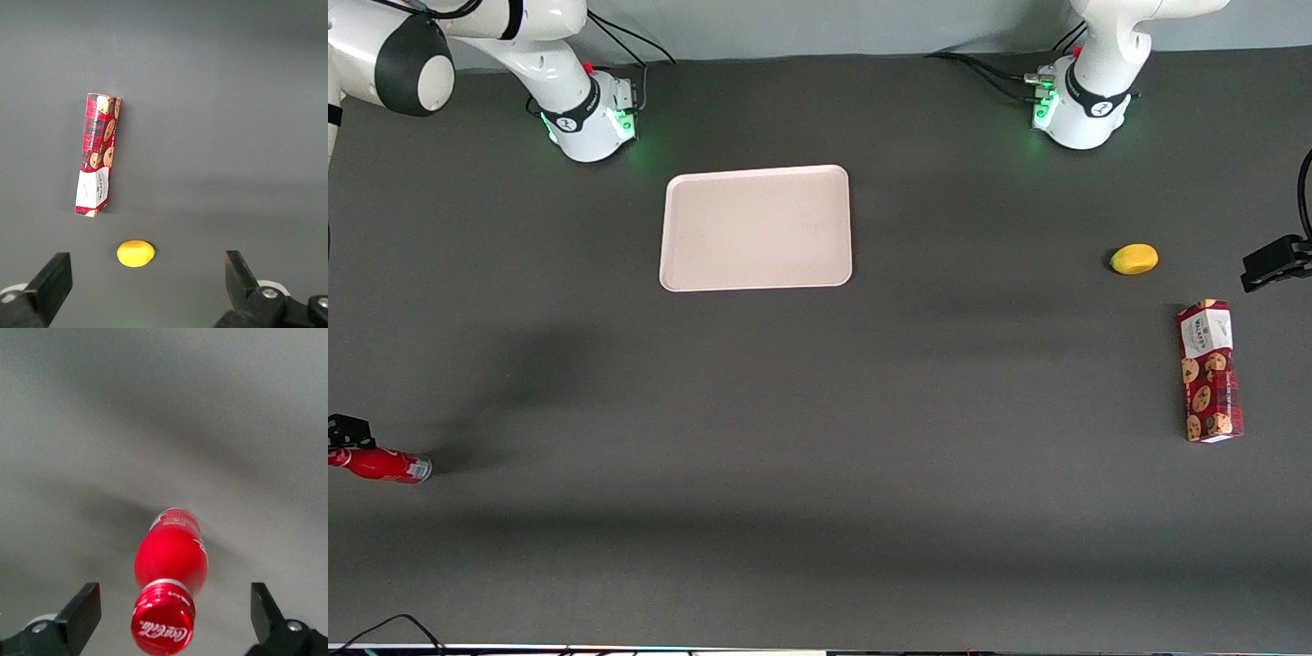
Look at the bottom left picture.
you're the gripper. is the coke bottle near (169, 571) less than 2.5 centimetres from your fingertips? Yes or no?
yes
